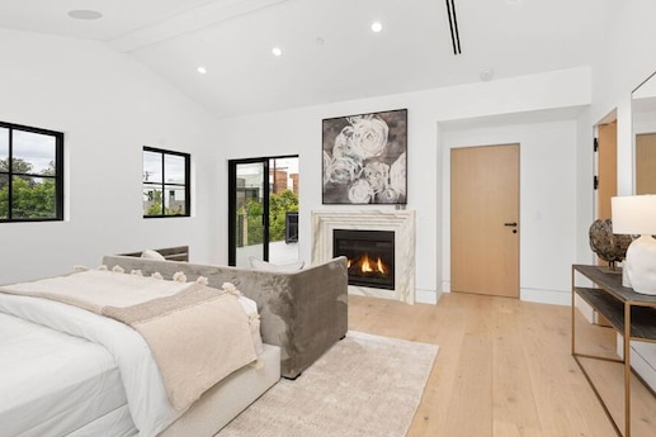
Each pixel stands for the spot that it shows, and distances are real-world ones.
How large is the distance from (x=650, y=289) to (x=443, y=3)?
2648 millimetres

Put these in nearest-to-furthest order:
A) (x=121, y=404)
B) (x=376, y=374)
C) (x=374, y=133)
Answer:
(x=121, y=404) < (x=376, y=374) < (x=374, y=133)

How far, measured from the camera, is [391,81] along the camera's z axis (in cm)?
411

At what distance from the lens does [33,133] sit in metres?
3.73

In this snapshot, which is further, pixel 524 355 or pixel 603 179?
pixel 603 179

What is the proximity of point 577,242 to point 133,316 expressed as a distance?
14.0 ft

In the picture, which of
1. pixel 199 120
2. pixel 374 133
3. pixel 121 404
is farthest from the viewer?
pixel 199 120

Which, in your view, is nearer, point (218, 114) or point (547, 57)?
point (547, 57)

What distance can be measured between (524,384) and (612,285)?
33.0 inches

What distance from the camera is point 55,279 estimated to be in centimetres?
244

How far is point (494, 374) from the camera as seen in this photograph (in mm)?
2424

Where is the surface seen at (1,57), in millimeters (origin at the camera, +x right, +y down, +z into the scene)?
(-3087, -1534, 3342)

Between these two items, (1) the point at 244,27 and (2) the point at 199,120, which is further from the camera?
(2) the point at 199,120

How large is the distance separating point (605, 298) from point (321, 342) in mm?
2049

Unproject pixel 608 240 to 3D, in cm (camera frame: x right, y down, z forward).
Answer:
(210, 16, 253)

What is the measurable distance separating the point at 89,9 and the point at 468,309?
15.9 ft

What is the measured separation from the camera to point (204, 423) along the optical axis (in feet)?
5.64

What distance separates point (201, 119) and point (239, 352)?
177 inches

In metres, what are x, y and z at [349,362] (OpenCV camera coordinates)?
(0.16, 1.06, 2.57)

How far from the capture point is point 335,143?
15.3 feet

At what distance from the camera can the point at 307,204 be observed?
498cm

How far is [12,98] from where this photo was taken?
343 cm

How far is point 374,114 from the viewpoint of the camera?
14.5ft
